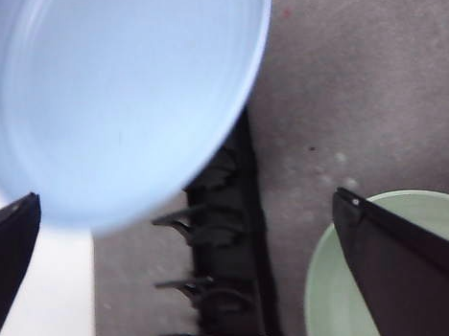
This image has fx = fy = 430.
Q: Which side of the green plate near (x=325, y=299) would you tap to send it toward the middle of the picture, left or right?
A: right
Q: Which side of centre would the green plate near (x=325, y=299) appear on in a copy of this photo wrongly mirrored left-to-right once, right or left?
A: left
